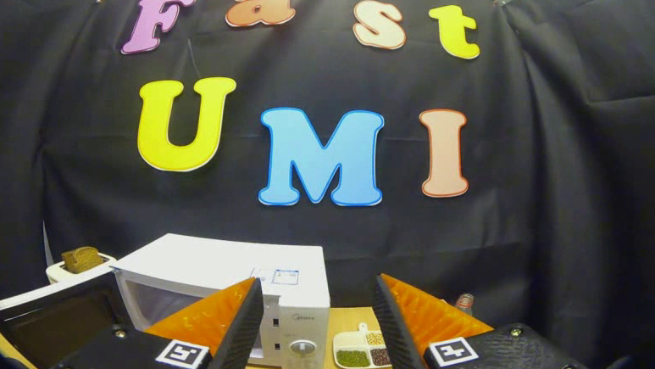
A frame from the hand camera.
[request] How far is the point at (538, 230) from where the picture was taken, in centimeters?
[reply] About 68.6 centimeters.
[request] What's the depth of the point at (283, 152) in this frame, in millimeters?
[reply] About 693 millimeters.
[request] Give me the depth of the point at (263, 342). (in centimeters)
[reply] About 38.5 centimeters.
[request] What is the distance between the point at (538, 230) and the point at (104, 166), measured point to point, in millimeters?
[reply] About 1420 millimeters.
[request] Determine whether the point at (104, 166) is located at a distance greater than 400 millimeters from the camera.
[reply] Yes.
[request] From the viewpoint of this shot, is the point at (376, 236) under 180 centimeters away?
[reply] Yes.
